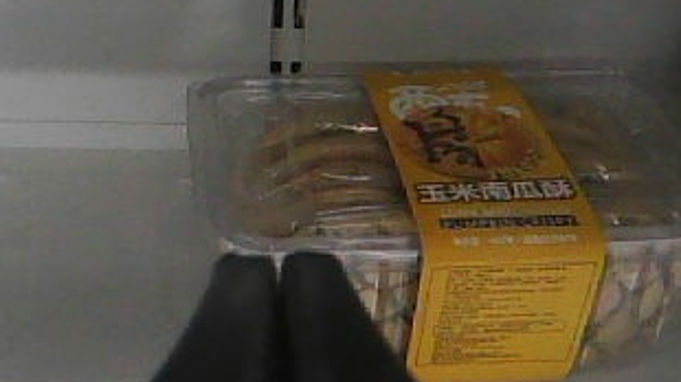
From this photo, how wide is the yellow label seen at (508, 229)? 71 millimetres
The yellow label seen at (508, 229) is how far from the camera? 421 millimetres
